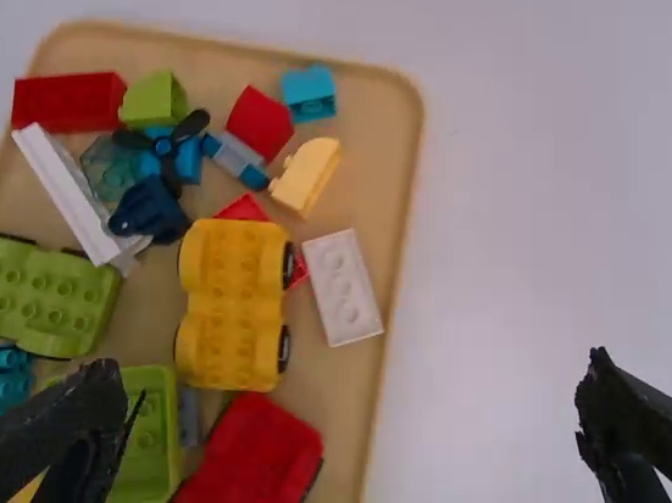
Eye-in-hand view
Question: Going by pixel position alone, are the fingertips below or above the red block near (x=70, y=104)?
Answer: Below

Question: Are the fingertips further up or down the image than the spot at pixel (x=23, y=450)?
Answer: Up

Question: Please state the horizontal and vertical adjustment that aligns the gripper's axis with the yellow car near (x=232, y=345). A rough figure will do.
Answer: 0.06 meters left; 0.11 meters down

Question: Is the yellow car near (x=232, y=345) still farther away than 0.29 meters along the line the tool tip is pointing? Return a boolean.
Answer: False

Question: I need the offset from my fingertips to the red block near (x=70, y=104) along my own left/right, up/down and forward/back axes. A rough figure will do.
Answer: 0.18 meters left; 0.00 meters up; 0.23 meters forward

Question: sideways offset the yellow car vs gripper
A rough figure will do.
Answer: 0.06 meters left

